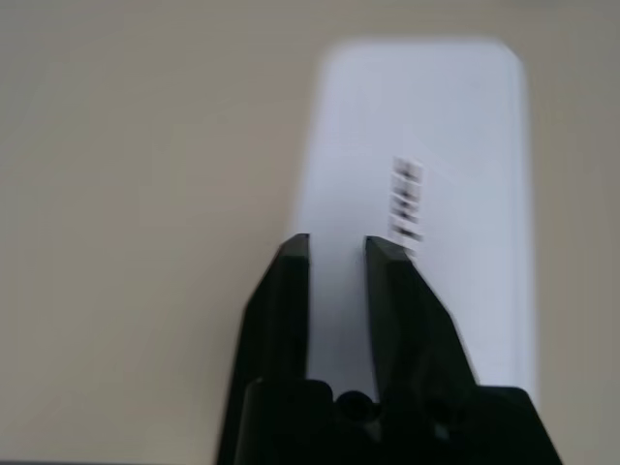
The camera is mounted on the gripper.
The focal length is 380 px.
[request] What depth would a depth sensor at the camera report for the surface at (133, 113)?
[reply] 21.2 centimetres
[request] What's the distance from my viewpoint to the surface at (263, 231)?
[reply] 16.5 centimetres
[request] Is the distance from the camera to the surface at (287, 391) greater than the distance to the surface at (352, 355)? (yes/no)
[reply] no
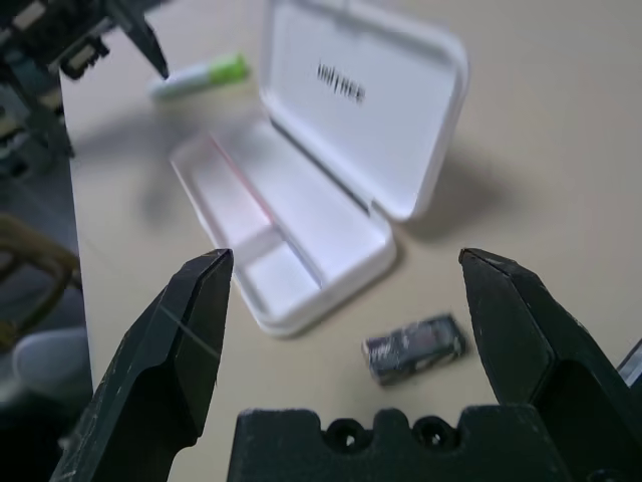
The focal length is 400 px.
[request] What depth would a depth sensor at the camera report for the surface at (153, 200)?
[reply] 31.4 centimetres
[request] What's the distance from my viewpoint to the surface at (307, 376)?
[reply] 18.6 centimetres
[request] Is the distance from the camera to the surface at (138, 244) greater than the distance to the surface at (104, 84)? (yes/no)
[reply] no
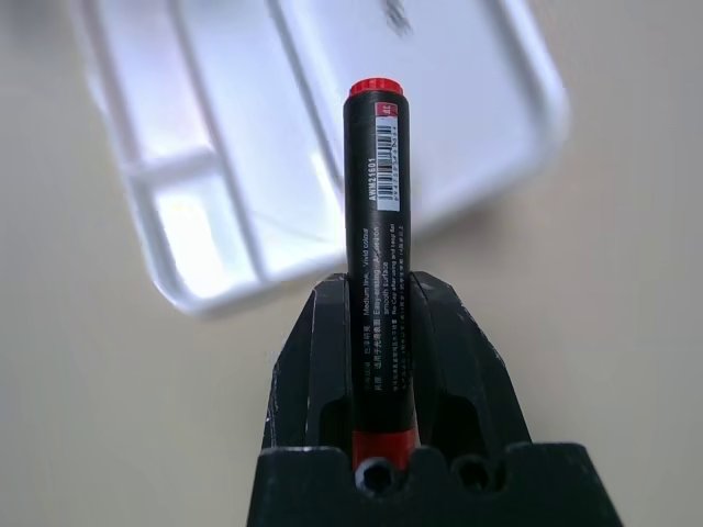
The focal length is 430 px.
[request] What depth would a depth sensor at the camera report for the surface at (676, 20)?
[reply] 22.9 centimetres
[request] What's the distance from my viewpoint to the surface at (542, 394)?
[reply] 18.8 centimetres
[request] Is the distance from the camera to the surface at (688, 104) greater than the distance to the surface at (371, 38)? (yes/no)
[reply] yes
